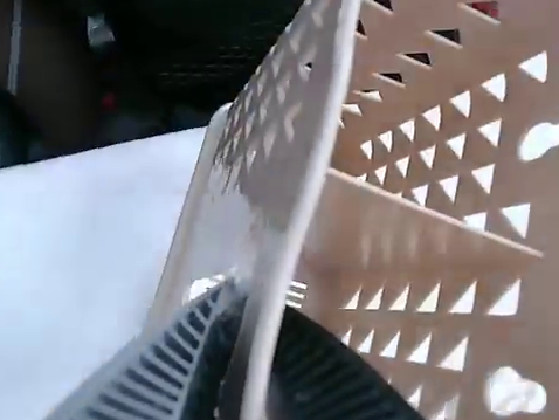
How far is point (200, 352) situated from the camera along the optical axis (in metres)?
0.10

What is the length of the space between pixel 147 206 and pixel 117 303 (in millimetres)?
68

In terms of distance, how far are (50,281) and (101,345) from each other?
60mm

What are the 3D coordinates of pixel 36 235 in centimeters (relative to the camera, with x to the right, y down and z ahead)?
(-16.7, 1.8, 36.1)

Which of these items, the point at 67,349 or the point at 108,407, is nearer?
the point at 108,407

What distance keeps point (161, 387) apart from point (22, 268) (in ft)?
0.99

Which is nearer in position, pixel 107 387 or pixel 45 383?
pixel 107 387

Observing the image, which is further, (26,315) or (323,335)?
(26,315)

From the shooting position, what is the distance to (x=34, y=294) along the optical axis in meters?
0.34

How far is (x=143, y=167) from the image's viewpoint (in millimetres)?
372

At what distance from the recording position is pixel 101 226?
0.36 metres

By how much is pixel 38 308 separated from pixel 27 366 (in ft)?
0.12

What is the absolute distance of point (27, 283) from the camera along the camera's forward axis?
345 mm

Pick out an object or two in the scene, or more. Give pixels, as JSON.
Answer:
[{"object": "beige perforated basket", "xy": [442, 206]}]

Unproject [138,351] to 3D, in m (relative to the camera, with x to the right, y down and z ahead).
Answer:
(-0.026, 0.026, 0.098)

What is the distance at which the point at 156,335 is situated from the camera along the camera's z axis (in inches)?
4.06

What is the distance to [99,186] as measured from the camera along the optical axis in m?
0.37

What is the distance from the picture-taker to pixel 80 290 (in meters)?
0.34
